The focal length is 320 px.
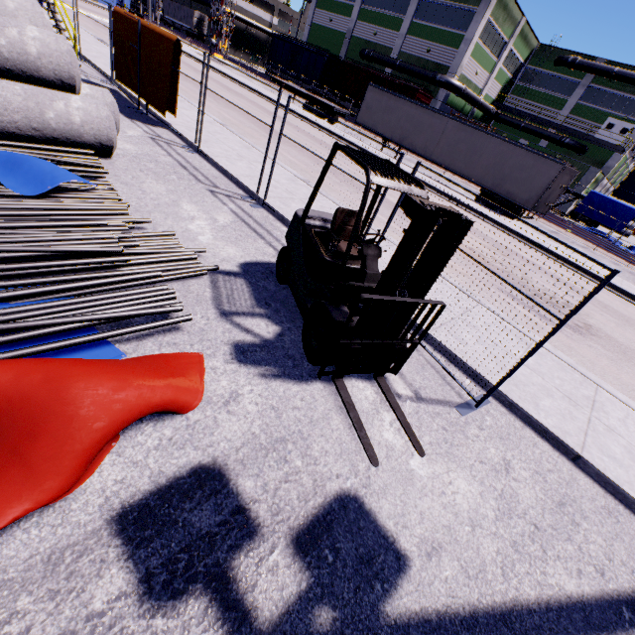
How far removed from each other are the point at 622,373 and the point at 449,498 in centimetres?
717

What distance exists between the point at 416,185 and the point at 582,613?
4.40 metres

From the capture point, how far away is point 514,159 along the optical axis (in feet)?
61.1

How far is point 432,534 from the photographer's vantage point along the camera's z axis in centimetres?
284

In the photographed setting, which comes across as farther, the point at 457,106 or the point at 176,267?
the point at 457,106

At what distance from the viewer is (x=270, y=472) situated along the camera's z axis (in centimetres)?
278

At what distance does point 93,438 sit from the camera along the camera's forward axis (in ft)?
7.18

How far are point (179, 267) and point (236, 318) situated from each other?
3.65 feet

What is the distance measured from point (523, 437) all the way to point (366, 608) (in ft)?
10.5

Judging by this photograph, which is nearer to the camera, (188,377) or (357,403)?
(188,377)

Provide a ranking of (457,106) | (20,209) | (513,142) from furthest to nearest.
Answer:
(457,106)
(513,142)
(20,209)

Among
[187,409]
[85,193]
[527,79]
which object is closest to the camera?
[187,409]

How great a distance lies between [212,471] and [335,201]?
8185mm

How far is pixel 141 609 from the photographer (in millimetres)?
1900

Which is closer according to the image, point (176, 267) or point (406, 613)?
point (406, 613)

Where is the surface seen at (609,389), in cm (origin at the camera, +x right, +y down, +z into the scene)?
(541, 133, 588)

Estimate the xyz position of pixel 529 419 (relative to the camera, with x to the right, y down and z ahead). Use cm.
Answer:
(301, 144, 451)

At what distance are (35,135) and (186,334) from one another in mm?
5222

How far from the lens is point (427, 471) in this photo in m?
3.34

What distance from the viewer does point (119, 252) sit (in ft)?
12.7

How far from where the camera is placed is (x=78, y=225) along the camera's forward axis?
407 centimetres

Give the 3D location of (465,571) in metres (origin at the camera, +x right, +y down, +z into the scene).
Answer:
(1.26, 2.16, 2.70)

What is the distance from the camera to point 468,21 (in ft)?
104
